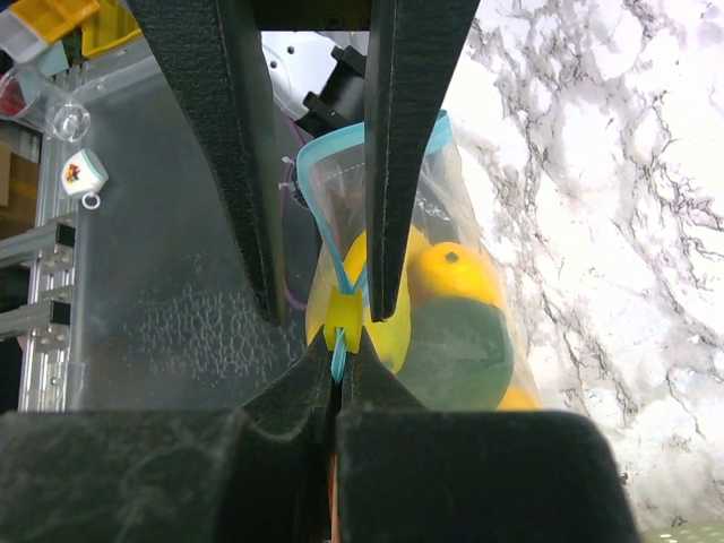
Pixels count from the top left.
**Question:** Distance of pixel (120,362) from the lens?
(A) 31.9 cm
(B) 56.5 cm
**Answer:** B

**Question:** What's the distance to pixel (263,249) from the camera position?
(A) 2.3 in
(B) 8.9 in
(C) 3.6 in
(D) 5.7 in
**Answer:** C

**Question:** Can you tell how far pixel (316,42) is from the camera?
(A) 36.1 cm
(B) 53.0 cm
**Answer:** A

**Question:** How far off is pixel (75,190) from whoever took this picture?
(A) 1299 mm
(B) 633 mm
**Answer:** B

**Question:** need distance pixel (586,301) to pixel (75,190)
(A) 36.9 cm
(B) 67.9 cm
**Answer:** B

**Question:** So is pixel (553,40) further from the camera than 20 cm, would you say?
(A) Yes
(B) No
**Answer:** A

